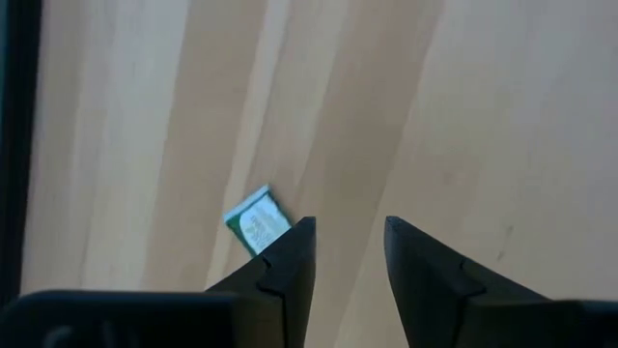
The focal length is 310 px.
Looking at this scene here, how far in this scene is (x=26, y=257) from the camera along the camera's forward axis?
23.3 cm

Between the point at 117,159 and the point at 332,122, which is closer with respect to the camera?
the point at 332,122

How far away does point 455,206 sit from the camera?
0.601ft

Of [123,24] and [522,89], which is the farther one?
[123,24]

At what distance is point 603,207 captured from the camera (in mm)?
171

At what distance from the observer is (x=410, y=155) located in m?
0.183

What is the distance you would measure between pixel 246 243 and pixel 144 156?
9.0 centimetres

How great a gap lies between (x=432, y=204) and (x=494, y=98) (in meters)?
0.068

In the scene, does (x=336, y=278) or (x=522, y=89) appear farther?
(x=336, y=278)

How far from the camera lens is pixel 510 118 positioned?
0.172 meters

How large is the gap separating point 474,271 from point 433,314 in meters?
0.013

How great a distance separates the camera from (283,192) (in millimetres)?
198

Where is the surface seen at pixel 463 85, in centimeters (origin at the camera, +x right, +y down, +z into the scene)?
(8.4, -5.1, 17.3)

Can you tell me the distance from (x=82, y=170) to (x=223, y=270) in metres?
0.121

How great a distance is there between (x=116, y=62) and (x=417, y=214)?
0.214 metres

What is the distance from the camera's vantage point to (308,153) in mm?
192

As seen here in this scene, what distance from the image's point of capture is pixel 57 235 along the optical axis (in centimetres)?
22.6

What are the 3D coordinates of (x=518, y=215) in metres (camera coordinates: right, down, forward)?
(0.119, 0.022, 0.179)

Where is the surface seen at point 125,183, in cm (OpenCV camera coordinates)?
(-12.8, 0.4, 21.3)

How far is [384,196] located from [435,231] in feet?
0.121

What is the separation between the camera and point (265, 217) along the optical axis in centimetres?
20.0
